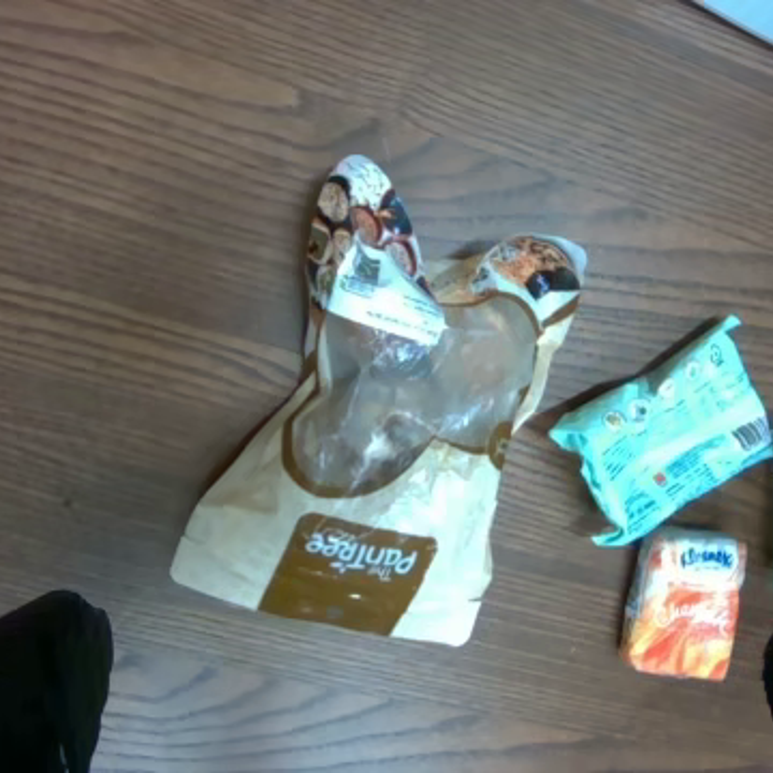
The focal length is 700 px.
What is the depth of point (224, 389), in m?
0.34
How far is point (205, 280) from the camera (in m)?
0.33
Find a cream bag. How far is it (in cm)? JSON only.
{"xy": [340, 522], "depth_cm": 31.3}
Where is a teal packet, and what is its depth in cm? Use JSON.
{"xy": [671, 432], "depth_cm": 35.2}
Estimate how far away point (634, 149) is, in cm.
36.5
